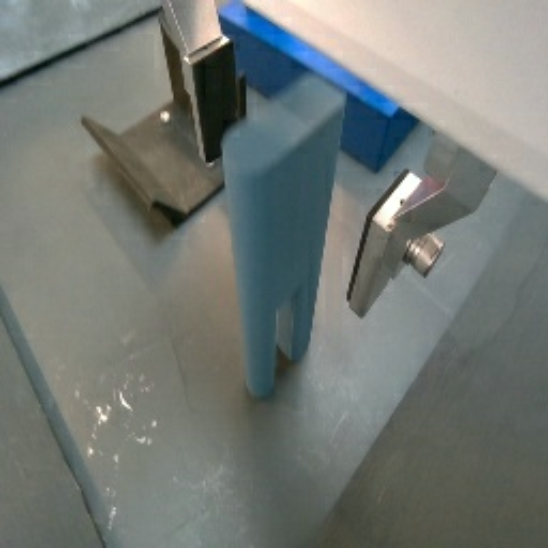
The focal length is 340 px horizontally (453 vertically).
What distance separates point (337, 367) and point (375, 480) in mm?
64

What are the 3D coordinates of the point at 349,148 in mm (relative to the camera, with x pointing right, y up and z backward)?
(83, 95, -337)

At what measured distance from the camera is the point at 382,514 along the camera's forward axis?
0.17 meters

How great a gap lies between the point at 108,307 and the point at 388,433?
21.6cm

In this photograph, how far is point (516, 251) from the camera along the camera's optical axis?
0.26 metres

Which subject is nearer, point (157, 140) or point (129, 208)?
point (129, 208)

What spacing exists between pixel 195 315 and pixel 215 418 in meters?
0.06

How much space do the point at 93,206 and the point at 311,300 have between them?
0.23m

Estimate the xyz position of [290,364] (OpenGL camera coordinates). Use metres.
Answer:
(0.016, -0.049, -0.240)

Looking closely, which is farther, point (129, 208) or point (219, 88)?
point (129, 208)

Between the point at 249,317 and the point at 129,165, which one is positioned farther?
the point at 129,165

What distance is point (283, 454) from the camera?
21.2 centimetres

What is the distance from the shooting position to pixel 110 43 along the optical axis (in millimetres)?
448

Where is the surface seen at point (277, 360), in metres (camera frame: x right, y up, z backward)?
(0.007, -0.047, -0.241)

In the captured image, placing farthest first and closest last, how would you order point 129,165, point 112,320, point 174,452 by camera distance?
point 129,165
point 112,320
point 174,452

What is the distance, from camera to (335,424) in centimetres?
22.1

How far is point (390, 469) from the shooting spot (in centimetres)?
18.7

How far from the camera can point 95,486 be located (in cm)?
20.4

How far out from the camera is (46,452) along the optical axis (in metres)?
0.20

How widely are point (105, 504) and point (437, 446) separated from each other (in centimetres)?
19.4

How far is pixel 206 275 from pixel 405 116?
0.725 feet

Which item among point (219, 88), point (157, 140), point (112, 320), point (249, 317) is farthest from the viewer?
point (157, 140)

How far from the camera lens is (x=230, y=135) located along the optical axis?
11.7 centimetres
